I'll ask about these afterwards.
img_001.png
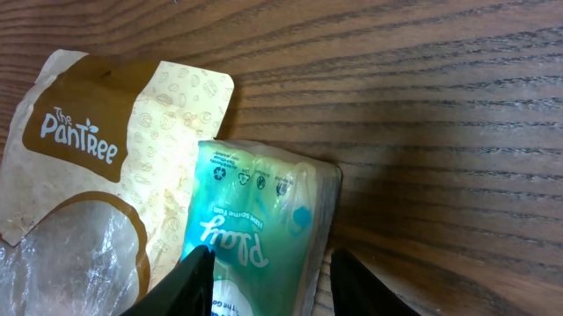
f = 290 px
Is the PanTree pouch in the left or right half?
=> left
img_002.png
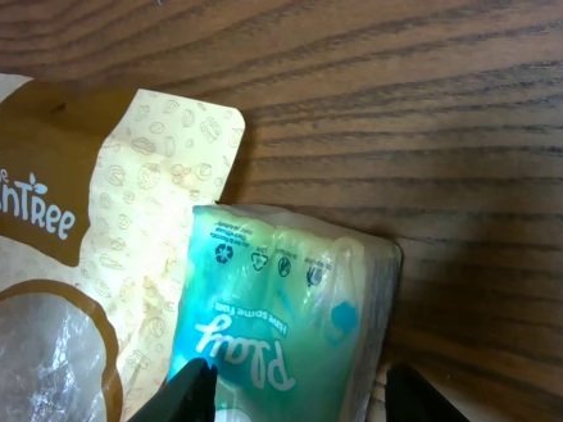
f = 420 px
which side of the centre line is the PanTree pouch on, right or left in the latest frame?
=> left
